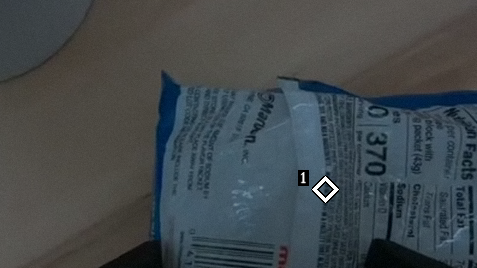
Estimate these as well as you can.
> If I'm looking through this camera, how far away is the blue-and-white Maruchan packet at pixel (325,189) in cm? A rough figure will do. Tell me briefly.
10cm from the camera.
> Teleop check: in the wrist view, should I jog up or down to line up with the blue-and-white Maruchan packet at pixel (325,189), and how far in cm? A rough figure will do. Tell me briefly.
A correction of 2cm up.
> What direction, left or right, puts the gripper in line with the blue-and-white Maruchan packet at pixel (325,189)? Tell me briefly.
The blue-and-white Maruchan packet at pixel (325,189)? right.
